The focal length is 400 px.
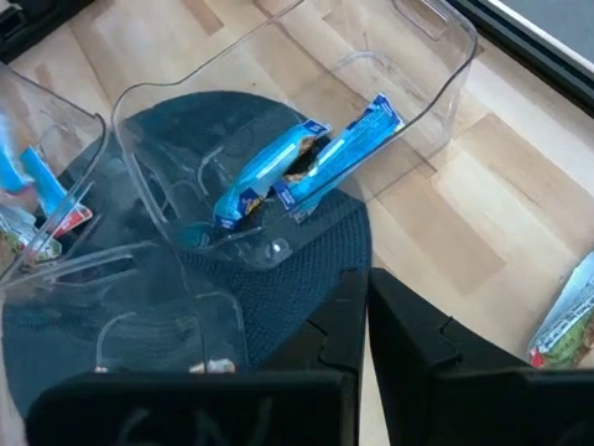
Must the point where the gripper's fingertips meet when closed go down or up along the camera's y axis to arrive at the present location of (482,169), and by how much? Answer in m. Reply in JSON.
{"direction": "up", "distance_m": 0.064}

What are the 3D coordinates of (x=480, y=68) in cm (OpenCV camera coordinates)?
(17.3, -14.6, 36.4)

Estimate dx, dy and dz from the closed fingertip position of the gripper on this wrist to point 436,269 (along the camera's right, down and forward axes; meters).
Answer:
(0.092, 0.019, 0.208)

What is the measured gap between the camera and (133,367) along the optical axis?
36.6 cm

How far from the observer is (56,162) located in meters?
0.486

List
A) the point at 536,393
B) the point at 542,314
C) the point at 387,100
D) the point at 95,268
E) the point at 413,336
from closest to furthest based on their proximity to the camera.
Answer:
the point at 536,393 < the point at 413,336 < the point at 542,314 < the point at 95,268 < the point at 387,100

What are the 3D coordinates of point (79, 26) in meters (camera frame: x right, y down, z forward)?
(-0.297, -0.270, 0.577)

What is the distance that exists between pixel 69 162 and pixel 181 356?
27.0 cm

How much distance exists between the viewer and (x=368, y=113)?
0.356m

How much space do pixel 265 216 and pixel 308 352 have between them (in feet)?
1.027

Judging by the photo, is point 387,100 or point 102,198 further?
point 102,198

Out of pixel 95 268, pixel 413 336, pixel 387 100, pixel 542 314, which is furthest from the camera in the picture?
pixel 387 100

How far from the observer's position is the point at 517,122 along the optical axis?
33.5 cm

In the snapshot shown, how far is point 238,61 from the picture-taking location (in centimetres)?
46.4

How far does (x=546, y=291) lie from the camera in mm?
283

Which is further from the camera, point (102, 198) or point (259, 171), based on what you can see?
point (102, 198)

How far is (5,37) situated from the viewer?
23.06 inches

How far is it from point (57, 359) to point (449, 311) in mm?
357

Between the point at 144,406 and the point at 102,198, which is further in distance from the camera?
the point at 102,198

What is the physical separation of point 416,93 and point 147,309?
323 mm

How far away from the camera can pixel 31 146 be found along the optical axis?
0.515 m

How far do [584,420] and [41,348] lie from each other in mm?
469

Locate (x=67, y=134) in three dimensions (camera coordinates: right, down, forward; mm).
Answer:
(-270, -105, 500)

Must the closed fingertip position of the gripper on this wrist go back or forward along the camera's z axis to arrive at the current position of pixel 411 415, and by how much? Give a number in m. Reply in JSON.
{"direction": "back", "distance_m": 0.038}

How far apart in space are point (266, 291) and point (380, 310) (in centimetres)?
27.2

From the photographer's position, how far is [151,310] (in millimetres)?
382

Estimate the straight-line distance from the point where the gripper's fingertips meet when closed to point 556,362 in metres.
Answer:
0.218
